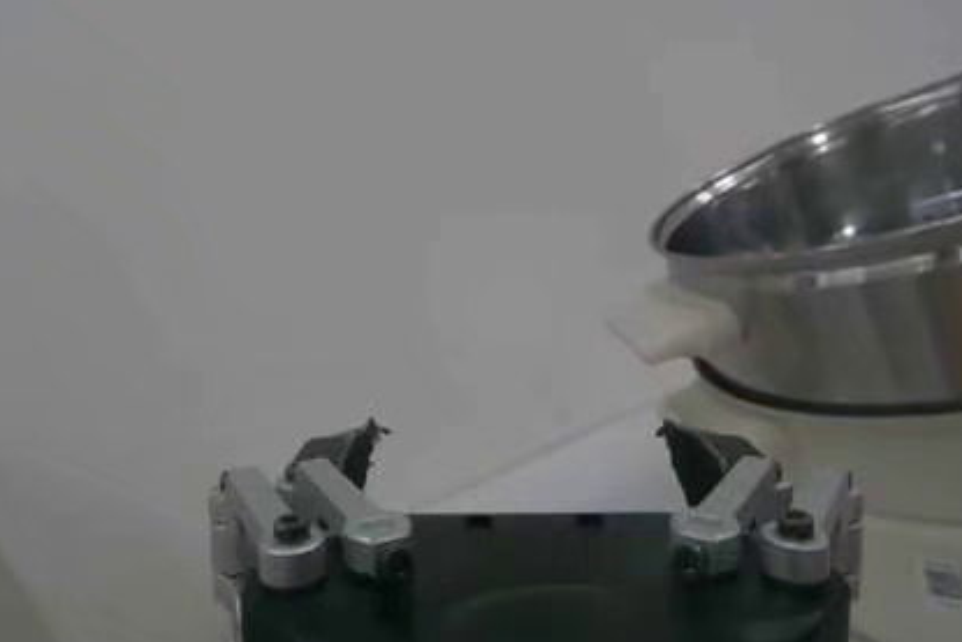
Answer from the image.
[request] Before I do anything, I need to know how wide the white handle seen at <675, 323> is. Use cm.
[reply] 4.2 cm
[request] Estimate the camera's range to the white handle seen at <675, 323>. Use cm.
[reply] 35.7 cm
